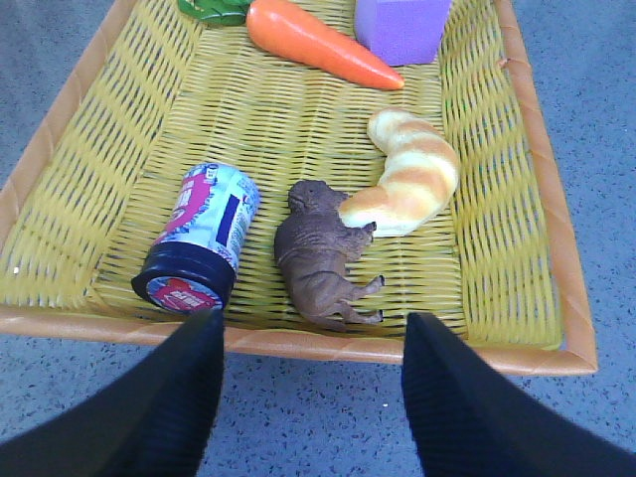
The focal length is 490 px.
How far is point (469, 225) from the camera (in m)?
0.316
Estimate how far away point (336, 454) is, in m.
0.259
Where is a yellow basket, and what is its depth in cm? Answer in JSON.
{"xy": [169, 93], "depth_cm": 37.5}
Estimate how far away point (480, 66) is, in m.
0.377
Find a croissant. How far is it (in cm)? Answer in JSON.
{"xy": [415, 186], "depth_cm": 30.2}
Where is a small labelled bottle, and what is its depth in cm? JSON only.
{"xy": [186, 275], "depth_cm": 24.1}
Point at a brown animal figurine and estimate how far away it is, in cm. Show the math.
Position in the image: (314, 245)
Edge pixels: (315, 181), (339, 330)
Size in the image = sqrt((339 - 315)^2 + (330 - 181)^2) = 151 px
Actual size: about 9.1 cm
Distance from the camera = focal length * actual size / size in the image = 490 * 9.1 / 151 = 29.5 cm
